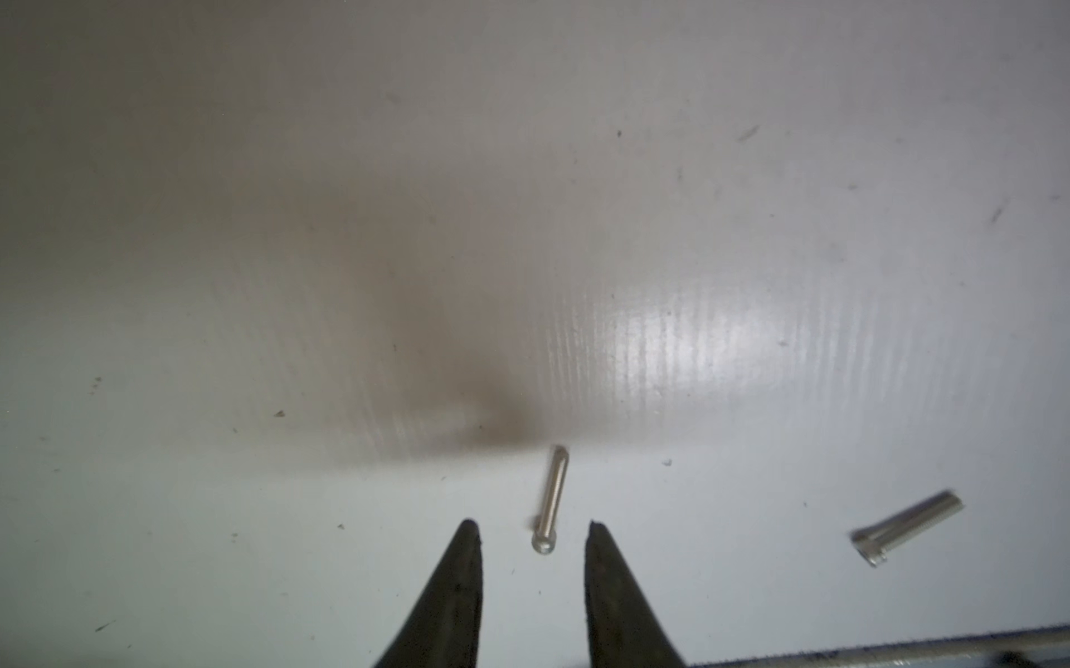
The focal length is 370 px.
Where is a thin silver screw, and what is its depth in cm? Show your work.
Position in the image: (544, 539)
Edges: (540, 553), (566, 449)
Span in pixels = √((566 − 540)² + (553 − 449)²) = 107 px
True span ≈ 3.5 cm
Distance from the camera = focal length × true span ÷ span in pixels = 370 × 3.5 ÷ 107 = 12.1 cm
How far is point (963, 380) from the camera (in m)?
0.112
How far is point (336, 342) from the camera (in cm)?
10.8
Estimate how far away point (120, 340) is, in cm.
10.8
